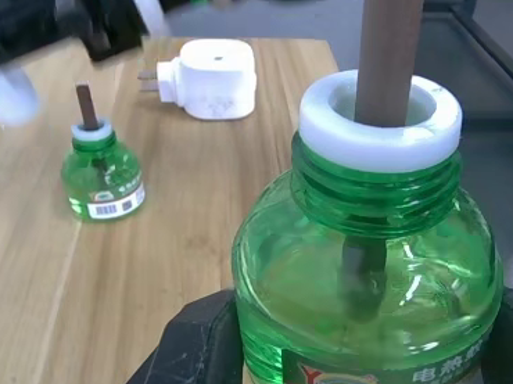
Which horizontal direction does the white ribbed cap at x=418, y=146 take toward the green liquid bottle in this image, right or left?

left

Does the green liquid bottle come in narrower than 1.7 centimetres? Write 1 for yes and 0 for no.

0

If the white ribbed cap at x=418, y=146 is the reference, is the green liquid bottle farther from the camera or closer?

farther

